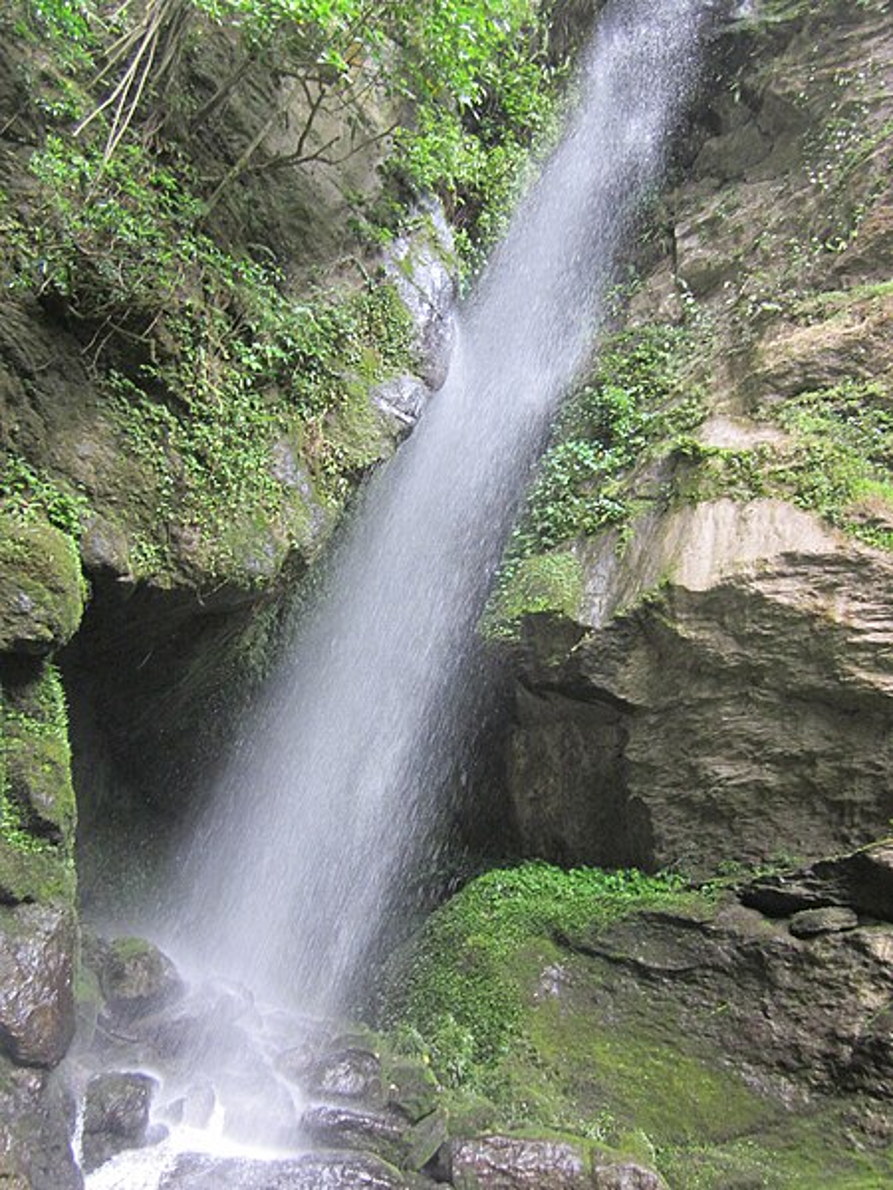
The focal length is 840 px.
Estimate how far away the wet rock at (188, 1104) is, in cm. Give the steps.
Endpoints: (165, 1108), (215, 1108)
True size ≈ 30.9 cm
Size in pixels = 215 - 165 = 50 px
Distance = focal length * true size / size in pixels = 840 * 30.9 / 50 = 519.1 cm
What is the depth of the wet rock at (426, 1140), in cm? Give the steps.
Endpoints: (446, 1114), (405, 1166)
True size ≈ 38.4 cm
Size in pixels = sqrt((446 - 405)^2 + (1166 - 1114)^2) = 66 px
Distance = focal length * true size / size in pixels = 840 * 38.4 / 66 = 488.7 cm
